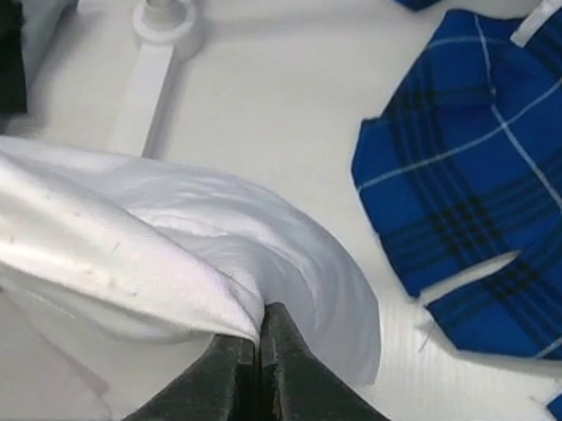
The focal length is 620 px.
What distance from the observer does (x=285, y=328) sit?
0.401ft

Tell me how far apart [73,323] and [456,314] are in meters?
0.29

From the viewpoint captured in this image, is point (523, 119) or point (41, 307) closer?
point (41, 307)

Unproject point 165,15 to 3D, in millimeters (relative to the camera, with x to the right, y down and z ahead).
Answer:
(-93, -157, 508)

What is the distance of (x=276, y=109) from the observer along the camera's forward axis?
0.50m

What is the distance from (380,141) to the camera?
1.532 ft

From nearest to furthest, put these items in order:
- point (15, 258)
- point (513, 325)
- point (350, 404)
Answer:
point (350, 404), point (15, 258), point (513, 325)

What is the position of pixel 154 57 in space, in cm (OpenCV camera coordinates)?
(-10.3, -12.3, 50.9)

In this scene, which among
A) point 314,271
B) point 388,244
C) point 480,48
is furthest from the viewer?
point 480,48

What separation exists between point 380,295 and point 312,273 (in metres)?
0.25

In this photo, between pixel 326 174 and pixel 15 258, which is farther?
pixel 326 174

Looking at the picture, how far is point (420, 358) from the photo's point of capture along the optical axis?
1.307ft

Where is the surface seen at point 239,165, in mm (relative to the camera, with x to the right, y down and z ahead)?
(-32, -34, 478)

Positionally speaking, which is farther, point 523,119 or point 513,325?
point 523,119

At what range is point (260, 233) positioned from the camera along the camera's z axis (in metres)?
0.17

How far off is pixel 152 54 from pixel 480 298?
31.6 cm

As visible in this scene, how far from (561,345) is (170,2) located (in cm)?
38.0

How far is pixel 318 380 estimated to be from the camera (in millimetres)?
94

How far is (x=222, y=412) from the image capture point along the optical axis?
0.08 meters

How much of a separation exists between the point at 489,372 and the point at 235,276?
29.9cm

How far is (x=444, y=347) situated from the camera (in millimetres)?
401

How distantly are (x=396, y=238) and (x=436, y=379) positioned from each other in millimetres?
101

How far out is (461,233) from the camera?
0.43 m
